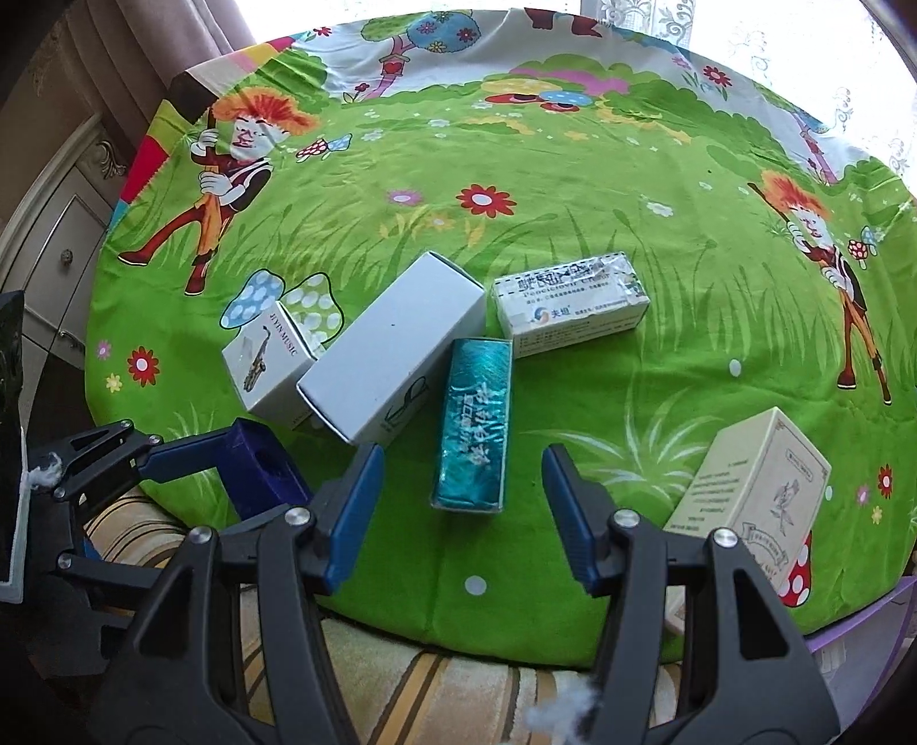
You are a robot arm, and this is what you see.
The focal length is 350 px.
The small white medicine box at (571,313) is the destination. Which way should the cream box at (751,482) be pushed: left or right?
left
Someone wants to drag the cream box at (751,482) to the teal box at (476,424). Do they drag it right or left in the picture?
left
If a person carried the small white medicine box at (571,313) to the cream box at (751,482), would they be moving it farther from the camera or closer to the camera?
closer
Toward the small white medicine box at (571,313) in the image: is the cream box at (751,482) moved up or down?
up
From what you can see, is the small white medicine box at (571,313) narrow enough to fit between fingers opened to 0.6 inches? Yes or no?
No.
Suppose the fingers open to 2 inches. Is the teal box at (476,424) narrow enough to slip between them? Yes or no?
Yes.
